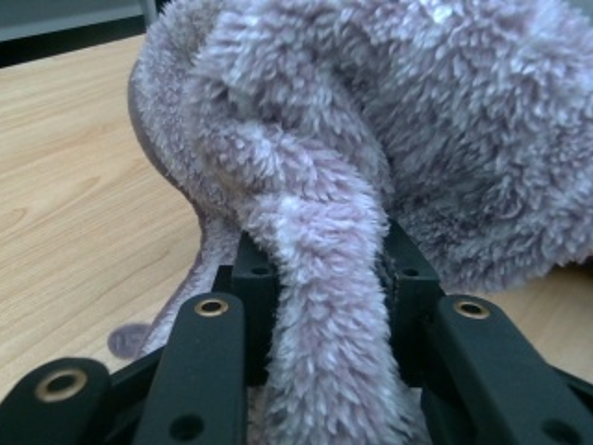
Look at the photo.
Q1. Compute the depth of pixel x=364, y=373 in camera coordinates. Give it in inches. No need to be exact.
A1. Along the camera's viewing axis, pixel x=364, y=373 is 3 in out.

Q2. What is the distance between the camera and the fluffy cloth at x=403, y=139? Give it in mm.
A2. In this image, the depth of the fluffy cloth at x=403, y=139 is roughly 88 mm.

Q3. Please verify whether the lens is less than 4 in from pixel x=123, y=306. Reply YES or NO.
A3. NO

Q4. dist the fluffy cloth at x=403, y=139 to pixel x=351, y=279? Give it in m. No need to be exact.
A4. The direct distance between the fluffy cloth at x=403, y=139 and pixel x=351, y=279 works out to 0.03 m.

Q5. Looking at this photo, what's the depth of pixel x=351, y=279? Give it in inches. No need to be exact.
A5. From the viewpoint of this photo, pixel x=351, y=279 is 3 in away.

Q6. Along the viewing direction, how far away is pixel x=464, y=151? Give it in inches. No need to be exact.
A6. Along the camera's viewing axis, pixel x=464, y=151 is 4 in out.

